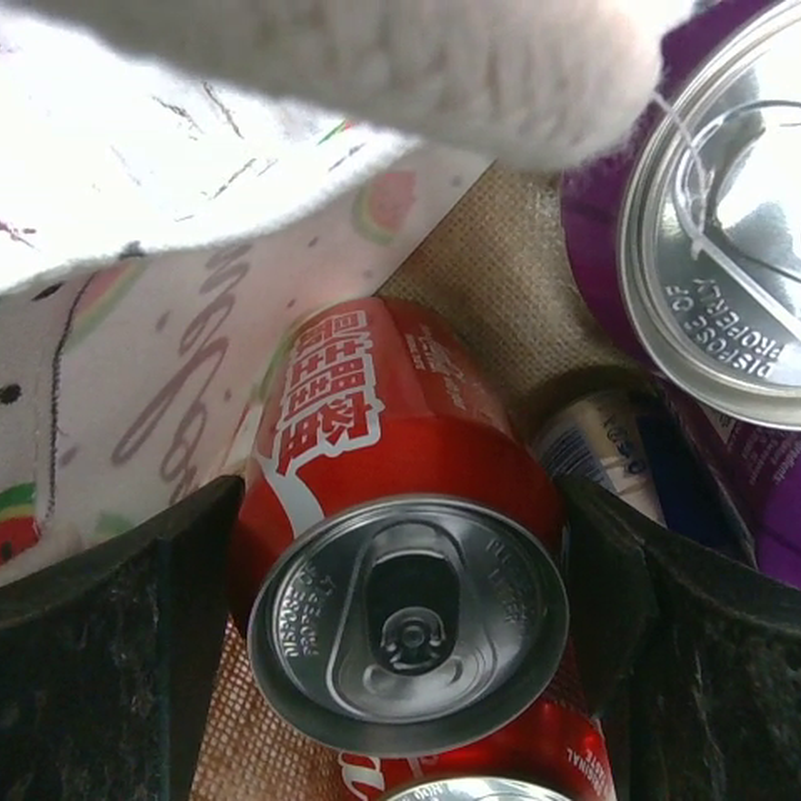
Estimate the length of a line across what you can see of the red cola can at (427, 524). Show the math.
Actual span: about 5.9 cm
Endpoints: (236, 534), (561, 518)
Span in pixels = sqrt((561 - 236)^2 + (534 - 518)^2) = 325 px
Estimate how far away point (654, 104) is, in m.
0.071
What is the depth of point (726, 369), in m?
0.086
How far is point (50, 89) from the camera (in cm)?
18.3
